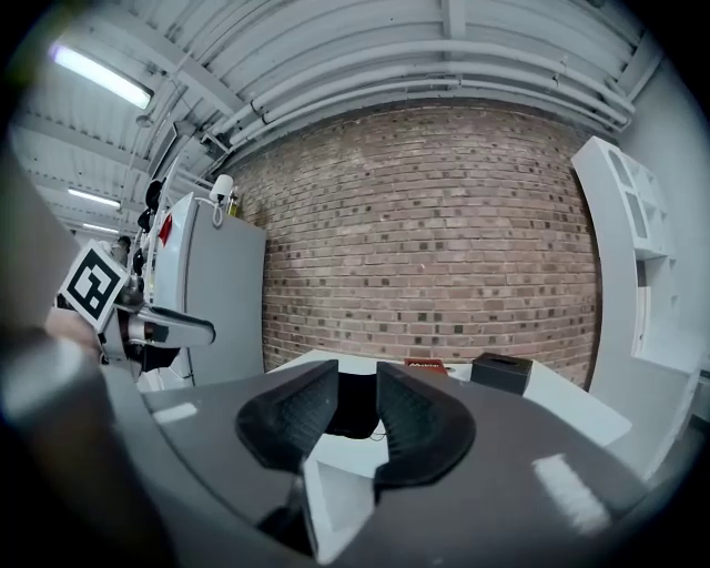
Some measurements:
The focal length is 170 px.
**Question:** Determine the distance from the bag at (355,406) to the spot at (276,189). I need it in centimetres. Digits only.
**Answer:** 143.5

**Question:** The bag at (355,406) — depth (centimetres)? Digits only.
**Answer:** 42.8

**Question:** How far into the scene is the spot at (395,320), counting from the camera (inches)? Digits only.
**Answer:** 32.1

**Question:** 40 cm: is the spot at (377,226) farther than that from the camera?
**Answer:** yes

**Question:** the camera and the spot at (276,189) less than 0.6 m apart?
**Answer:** no

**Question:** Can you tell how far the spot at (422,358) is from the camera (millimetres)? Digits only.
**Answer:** 760

